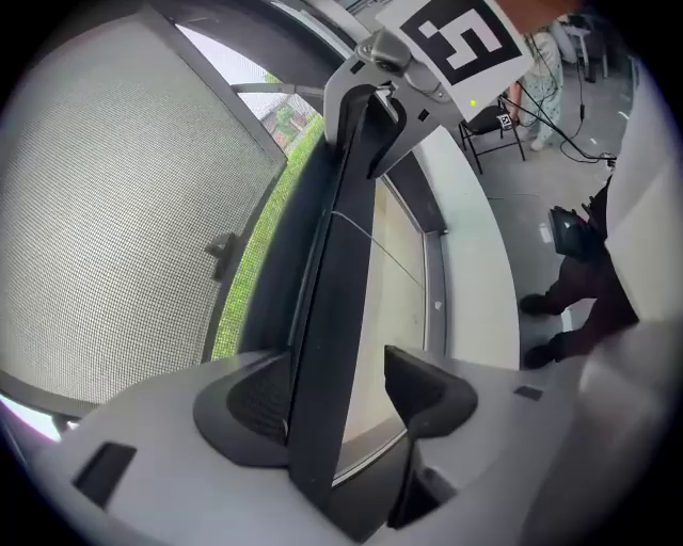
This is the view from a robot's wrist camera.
Prompt: How far does the bar at 331,319 lie from the point of view of this shot?
Response: 11.0 cm

Prompt: what is distance between the bar at 331,319 and the point at 335,213
Response: 7.9 cm

Prompt: Hey, which is nearer the camera, the point at 335,213 or the point at 228,167?
Response: the point at 335,213

Prompt: how far the point at 336,323 from the point at 448,261
Response: 76.6 cm

Prompt: Say the depth of the point at 449,175.
Response: 81.6 cm

Prompt: distance from camera to the point at 283,293?
Response: 9.4 cm

